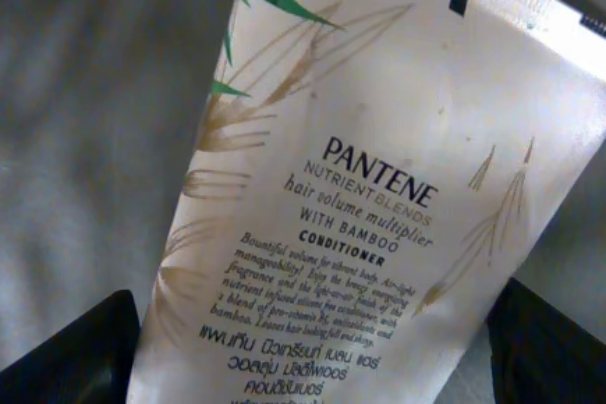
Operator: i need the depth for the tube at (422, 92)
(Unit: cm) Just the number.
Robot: 7
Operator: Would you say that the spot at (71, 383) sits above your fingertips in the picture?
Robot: no
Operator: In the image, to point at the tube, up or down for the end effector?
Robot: up
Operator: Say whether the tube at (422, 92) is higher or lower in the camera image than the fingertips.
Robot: higher
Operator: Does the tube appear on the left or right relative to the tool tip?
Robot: right
